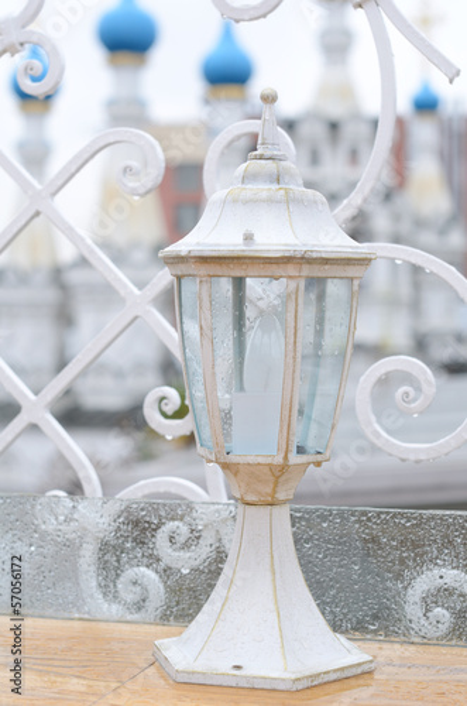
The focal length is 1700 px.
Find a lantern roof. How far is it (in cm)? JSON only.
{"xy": [265, 211], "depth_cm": 114.3}
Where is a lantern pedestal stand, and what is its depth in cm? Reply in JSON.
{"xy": [265, 411], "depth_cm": 114.3}
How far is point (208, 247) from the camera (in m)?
1.119
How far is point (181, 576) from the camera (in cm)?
129.8
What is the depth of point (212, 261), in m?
1.121
